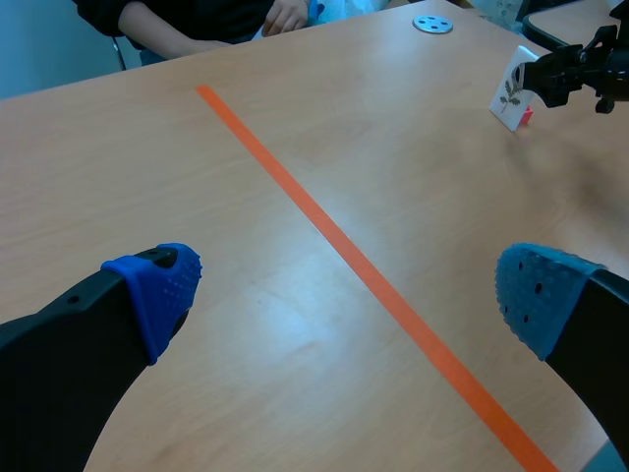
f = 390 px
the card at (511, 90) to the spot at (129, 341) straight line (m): 0.545
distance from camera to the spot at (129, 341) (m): 0.086
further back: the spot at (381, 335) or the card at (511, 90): card at (511, 90)
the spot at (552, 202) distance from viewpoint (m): 0.423
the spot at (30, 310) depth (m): 0.317
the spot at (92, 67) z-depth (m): 0.940
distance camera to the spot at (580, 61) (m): 0.395
